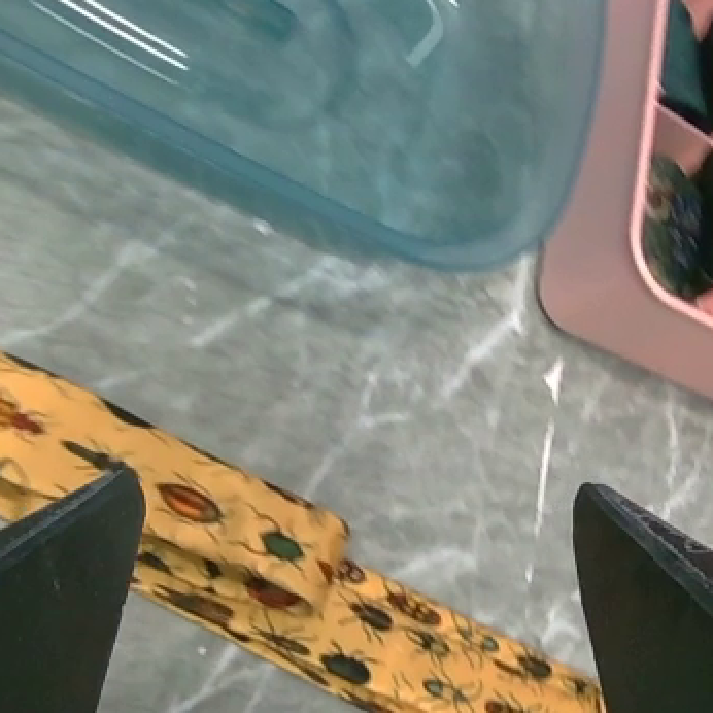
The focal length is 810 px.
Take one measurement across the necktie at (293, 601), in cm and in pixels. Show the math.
Actual size ≈ 6.8 cm
Edges: (264, 659), (337, 516)
Size in the image = √((337 − 264)² + (659 − 516)²) = 161 px
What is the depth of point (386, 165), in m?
0.409
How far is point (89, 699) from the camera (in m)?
0.124
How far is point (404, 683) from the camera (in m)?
0.350
